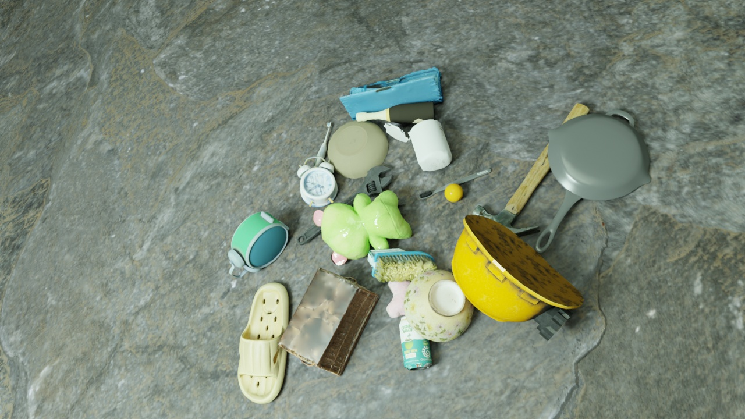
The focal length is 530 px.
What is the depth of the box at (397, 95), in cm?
126.9
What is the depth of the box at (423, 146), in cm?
121.0
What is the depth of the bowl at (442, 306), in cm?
103.5
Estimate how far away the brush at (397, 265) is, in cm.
110.7
